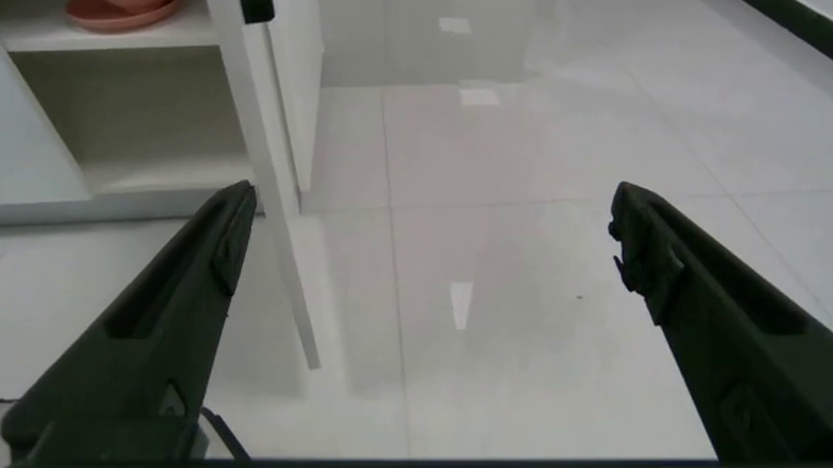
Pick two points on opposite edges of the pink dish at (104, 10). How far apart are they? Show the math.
Actual span ≈ 16.3 cm
Endpoints: (66, 9), (172, 13)
Span in pixels = √((172 − 66)² + (13 − 9)²) = 106 px
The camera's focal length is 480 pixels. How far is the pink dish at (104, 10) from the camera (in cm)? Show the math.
Distance from the camera = focal length × actual span / span in pixels = 480 × 16.3 / 106 = 73.8 cm
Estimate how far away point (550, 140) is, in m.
1.187
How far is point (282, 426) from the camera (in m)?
0.697
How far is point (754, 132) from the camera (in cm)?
124.2
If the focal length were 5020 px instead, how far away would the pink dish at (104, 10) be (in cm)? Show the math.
Distance from the camera = focal length × actual span / span in pixels = 5020 × 16.3 / 106 = 771.9 cm
